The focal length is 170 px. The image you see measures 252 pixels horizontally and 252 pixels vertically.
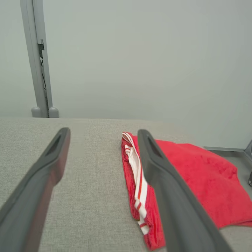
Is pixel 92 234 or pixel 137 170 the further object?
pixel 137 170

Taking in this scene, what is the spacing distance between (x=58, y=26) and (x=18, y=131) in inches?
14.80

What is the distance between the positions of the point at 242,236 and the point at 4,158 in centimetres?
37.9

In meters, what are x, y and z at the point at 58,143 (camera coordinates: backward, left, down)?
(-0.088, 0.037, 0.009)

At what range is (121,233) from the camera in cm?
21.2

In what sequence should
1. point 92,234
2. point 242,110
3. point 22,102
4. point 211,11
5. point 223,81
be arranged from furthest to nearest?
point 242,110 → point 223,81 → point 22,102 → point 211,11 → point 92,234

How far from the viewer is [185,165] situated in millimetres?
299

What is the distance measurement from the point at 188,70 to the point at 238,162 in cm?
51.7

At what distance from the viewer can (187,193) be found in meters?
0.07

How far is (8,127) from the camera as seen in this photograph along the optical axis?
1.156ft

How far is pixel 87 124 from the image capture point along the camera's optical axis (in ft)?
1.34

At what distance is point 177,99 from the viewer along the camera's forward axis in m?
0.73

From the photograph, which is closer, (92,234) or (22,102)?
(92,234)

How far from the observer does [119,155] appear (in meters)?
0.33

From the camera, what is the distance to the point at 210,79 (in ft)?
2.28

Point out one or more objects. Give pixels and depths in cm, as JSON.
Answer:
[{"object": "post", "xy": [36, 59], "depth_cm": 56.4}, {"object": "garment", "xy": [197, 182], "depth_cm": 27.8}]

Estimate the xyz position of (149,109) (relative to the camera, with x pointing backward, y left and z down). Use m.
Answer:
(-0.738, -0.100, -0.072)

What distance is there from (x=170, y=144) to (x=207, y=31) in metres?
0.47
